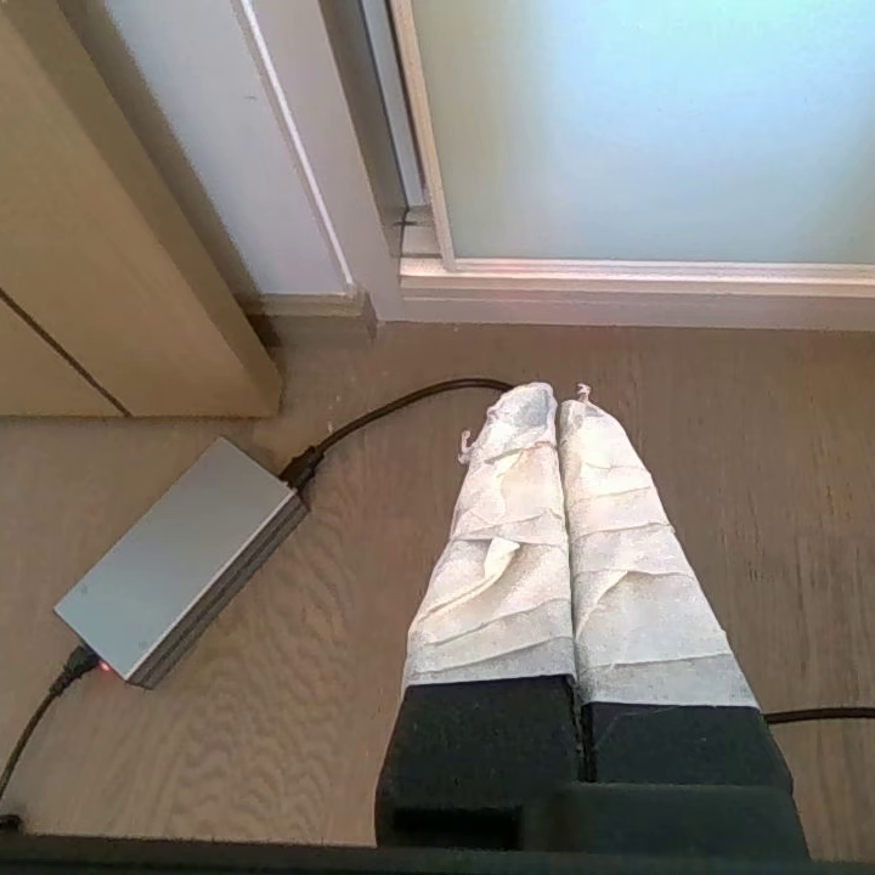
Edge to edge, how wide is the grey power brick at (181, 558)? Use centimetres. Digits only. 11.4
